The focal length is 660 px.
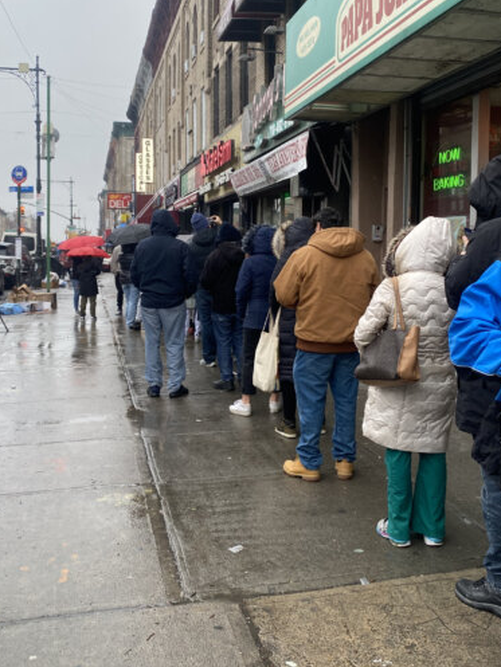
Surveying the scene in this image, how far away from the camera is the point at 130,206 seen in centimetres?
5160

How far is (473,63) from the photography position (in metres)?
6.65

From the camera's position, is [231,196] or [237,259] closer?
[237,259]

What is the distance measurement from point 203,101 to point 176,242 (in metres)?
17.4

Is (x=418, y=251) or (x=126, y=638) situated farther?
(x=418, y=251)

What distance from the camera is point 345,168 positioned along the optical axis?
419 inches

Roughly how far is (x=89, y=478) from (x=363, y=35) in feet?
16.1

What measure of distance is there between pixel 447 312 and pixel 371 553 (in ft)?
4.43

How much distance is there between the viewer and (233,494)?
14.6ft

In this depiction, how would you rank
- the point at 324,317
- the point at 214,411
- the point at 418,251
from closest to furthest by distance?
1. the point at 418,251
2. the point at 324,317
3. the point at 214,411

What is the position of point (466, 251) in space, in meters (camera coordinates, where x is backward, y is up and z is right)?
(-2.85, 0.35, 0.93)

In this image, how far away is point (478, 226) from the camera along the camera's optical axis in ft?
9.35

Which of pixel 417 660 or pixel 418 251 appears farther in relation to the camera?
pixel 418 251

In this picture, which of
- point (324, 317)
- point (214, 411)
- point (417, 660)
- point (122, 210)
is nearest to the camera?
point (417, 660)

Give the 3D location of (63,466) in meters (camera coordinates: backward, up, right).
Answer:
(-4.95, -0.97, -1.37)

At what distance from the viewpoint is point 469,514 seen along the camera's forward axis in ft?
13.8

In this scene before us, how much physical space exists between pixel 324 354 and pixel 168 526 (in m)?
1.46

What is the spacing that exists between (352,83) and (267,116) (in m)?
5.28

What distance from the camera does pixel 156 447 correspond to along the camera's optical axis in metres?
5.42

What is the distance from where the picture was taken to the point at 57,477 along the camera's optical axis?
4.72m

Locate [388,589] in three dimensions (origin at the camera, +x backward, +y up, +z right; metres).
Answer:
(-3.27, -1.21, 0.66)

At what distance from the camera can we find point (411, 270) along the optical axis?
357 cm

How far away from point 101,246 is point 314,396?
9.82 metres
